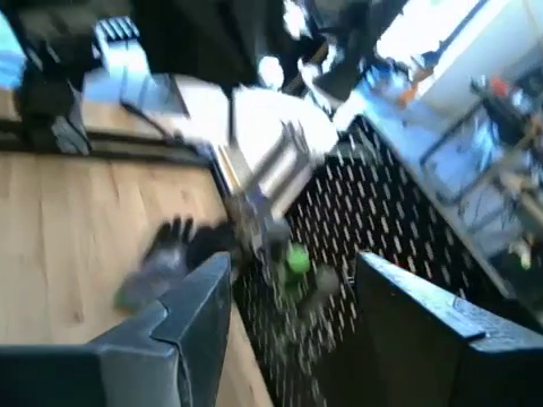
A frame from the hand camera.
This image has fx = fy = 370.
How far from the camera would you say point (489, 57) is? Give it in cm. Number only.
394.0
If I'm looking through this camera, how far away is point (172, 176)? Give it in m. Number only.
0.809
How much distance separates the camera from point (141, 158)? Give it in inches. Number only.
31.0
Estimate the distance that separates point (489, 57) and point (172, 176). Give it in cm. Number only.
430.1
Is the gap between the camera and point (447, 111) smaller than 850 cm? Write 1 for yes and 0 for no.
1
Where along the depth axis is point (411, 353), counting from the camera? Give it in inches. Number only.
2.9
